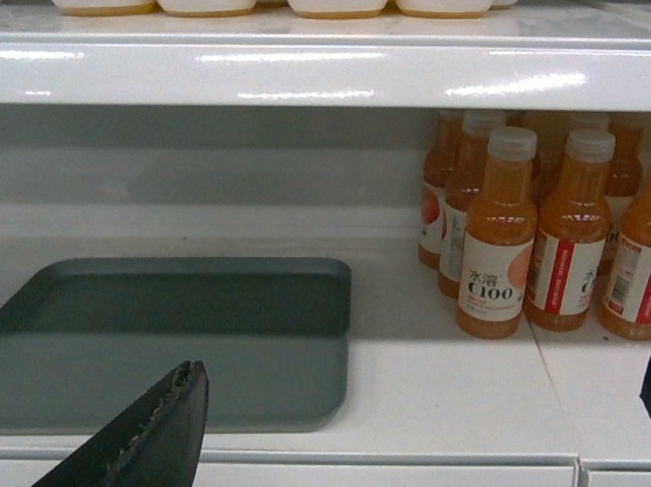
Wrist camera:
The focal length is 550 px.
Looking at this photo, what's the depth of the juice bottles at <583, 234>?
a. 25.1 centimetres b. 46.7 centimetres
b

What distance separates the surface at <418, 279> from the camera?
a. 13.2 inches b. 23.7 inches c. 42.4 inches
b

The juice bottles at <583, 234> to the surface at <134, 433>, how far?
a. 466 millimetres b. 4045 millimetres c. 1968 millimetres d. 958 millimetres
a

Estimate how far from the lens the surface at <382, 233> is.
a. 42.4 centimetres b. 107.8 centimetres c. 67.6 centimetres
c

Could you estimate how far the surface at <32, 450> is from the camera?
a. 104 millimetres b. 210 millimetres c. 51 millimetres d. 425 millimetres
d

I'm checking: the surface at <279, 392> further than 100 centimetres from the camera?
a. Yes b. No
b

